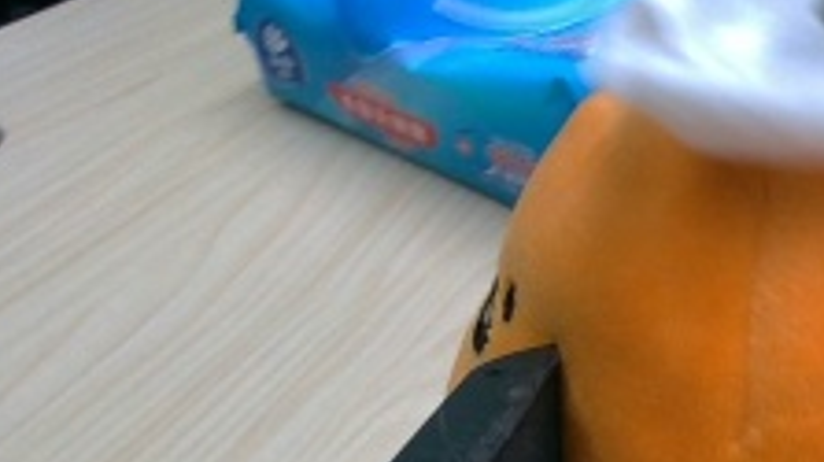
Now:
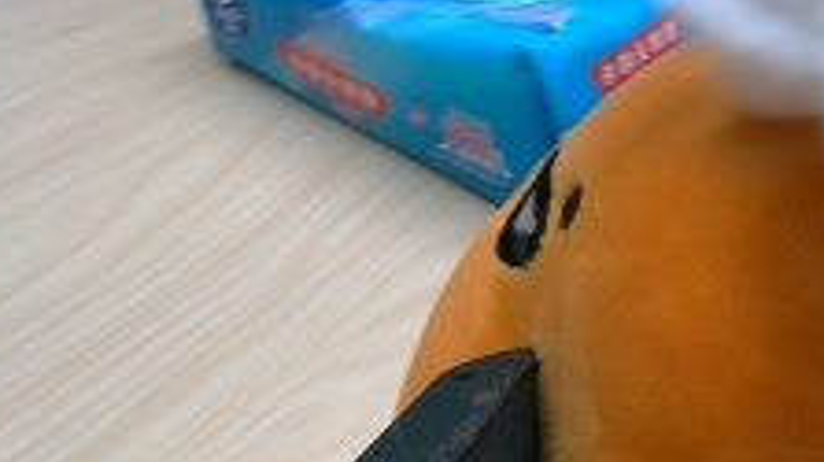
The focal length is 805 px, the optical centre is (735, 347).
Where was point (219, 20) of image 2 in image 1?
[274, 67]
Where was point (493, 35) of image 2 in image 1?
[530, 66]
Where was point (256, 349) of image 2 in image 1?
[342, 374]
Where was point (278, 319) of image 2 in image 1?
[358, 345]
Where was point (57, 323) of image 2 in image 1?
[166, 363]
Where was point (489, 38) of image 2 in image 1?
[527, 70]
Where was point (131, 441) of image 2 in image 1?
out of view
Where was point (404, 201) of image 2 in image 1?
[458, 225]
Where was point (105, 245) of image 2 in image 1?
[197, 288]
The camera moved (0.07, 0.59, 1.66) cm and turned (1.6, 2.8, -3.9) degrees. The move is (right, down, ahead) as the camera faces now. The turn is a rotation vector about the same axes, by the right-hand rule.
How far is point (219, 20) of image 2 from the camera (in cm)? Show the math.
In image 1: (274, 67)
Lens distortion: small
With the camera's turn undone = (274, 67) rotated by (-1.6, -2.8, 3.9) degrees = (245, 52)
Shift in y = 52 − 20 = 32 px
Pixels from centre = 52 − 347 = -295 px
Depth = (focal length × move down − pixels from centre × move ahead) ÷ shift = (805 × 0.59 − (-295) × 1.66) ÷ 32 = (474.95 − (-489.7)) ÷ 32 = 964.65 ÷ 32 = 30.1 cm
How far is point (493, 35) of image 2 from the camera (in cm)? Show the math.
In image 1: (530, 66)
Lens distortion: small
With the camera's turn undone = (530, 66) rotated by (-1.6, -2.8, 3.9) degrees = (509, 73)
Shift in y = 73 − 35 = 38 px
Pixels from centre = 73 − 347 = -274 px
Depth = (focal length × move down − pixels from centre × move ahead) ÷ shift = (805 × 0.59 − (-274) × 1.66) ÷ 38 = (474.95 − (-454.84)) ÷ 38 = 929.79 ÷ 38 = 24.5 cm
